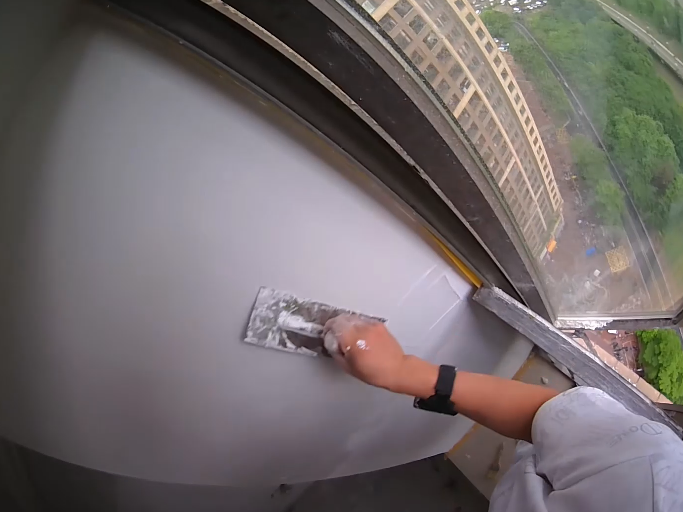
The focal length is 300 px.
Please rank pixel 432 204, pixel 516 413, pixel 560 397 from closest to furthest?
pixel 560 397 → pixel 516 413 → pixel 432 204

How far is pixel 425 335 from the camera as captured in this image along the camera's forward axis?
607 millimetres

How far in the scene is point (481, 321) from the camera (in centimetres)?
72.5

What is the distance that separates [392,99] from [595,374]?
1.744ft

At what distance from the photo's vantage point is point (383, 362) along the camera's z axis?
0.372 metres

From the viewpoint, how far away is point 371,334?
15.11 inches

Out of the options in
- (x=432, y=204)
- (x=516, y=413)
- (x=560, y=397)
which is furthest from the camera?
(x=432, y=204)

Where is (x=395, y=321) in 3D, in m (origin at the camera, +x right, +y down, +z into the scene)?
(0.098, 0.120, 0.541)

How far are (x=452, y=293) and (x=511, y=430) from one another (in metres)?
0.324

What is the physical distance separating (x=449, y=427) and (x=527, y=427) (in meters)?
0.851

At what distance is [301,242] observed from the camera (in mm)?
387

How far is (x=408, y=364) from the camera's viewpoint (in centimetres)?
38.8

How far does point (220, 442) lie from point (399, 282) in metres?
0.422

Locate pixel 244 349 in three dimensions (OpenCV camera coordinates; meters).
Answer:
(-0.132, 0.126, 0.384)

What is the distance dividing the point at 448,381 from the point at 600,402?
208mm

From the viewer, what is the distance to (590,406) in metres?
0.213

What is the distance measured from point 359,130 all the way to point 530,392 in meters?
0.381

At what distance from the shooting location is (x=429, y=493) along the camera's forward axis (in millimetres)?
1531

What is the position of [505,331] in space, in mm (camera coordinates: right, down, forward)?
(532, 241, 859)

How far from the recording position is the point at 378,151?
0.341 metres

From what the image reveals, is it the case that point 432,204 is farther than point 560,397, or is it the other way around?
point 432,204
